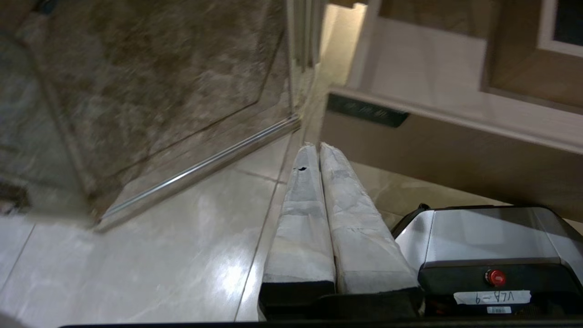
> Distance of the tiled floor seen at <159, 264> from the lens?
75.4 centimetres
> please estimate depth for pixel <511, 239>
52.1 centimetres
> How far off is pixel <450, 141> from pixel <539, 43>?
24.9 centimetres
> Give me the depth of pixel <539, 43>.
46.3 centimetres
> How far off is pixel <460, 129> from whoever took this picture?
35.2 centimetres
